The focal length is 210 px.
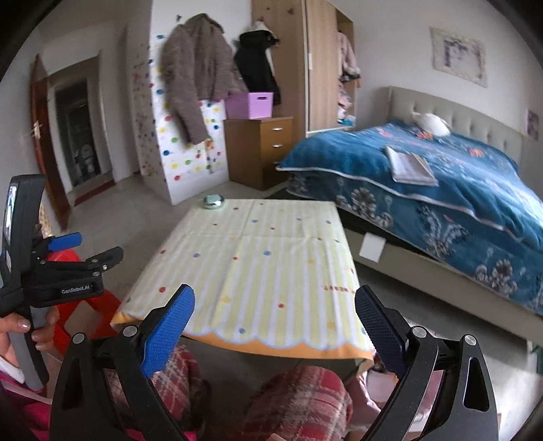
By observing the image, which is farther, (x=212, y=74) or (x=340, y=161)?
(x=212, y=74)

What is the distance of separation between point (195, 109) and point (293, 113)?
81.4cm

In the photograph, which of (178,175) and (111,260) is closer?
(111,260)

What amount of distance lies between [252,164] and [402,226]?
132.6 cm

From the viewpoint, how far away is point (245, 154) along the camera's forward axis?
5.421 feet

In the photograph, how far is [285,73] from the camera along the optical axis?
1.406 m

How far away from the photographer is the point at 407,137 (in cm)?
133.7

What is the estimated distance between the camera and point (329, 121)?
1.828m

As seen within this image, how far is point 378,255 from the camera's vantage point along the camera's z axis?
72.5cm

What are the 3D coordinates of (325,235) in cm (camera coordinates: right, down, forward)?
(12.8, 1.2, 51.4)

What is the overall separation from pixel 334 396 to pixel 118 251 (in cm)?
32.6

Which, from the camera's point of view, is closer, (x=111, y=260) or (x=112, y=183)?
(x=111, y=260)

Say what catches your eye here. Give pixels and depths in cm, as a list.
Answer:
- blue cover [441,190]: 47.1 cm

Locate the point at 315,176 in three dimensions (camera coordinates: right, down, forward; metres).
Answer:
(0.146, -0.192, 0.715)

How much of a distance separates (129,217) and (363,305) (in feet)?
6.320

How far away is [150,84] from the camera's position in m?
1.032

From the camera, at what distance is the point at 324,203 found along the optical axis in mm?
662

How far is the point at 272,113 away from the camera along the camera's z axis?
1.681 meters
